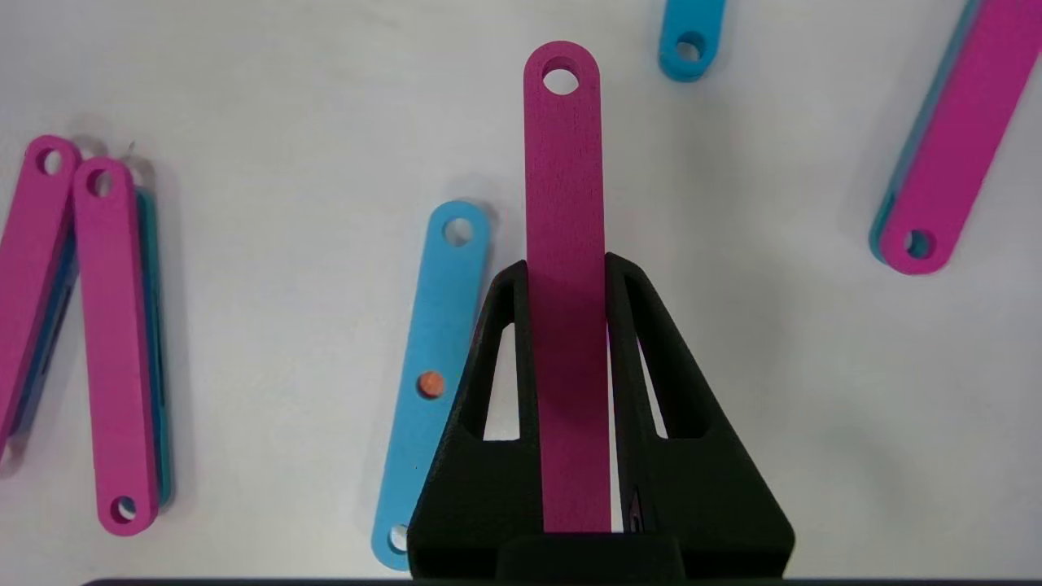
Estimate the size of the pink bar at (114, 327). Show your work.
Real size ~ 12.8 cm
Edge pixels: (101, 158), (130, 534)
Apparent size = sqrt((130 - 101)**2 + (534 - 158)**2) = 377 px
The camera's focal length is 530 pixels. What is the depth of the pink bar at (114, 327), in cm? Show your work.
Depth = focal length * real size / apparent size = 530 * 12.8 / 377 = 18.0 cm
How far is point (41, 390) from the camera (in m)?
0.193
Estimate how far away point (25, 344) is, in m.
0.181
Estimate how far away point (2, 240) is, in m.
0.182
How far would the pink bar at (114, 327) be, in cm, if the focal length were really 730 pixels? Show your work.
Depth = focal length * real size / apparent size = 730 * 12.8 / 377 = 24.8 cm
